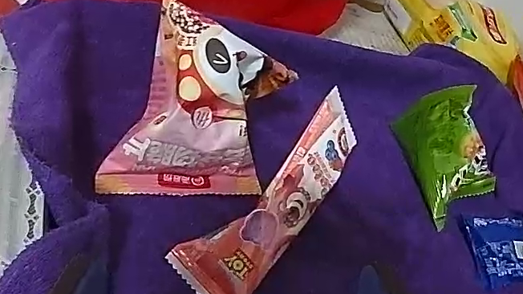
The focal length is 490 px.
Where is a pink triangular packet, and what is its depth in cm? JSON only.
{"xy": [188, 114], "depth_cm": 21.2}
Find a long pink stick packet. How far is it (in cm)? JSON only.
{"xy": [268, 218], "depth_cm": 20.9}
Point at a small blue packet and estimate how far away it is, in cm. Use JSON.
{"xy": [504, 251], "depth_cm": 26.6}
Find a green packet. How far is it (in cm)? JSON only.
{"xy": [452, 146], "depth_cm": 27.9}
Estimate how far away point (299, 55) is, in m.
0.313
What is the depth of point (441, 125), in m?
0.285
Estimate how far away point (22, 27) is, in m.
0.249
